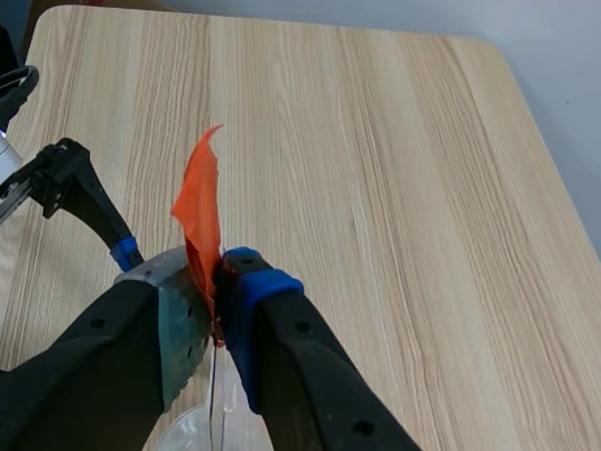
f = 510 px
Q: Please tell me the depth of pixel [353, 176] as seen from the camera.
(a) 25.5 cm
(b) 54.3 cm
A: b
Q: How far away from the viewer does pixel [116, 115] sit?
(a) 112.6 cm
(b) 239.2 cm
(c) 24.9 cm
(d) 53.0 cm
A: d
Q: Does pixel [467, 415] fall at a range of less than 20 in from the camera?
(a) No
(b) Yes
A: b
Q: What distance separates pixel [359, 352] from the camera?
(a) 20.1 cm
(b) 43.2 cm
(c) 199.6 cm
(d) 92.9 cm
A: b
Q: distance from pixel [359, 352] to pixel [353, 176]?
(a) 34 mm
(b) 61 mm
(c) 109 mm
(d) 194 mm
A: d
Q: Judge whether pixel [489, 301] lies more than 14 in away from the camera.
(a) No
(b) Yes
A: b
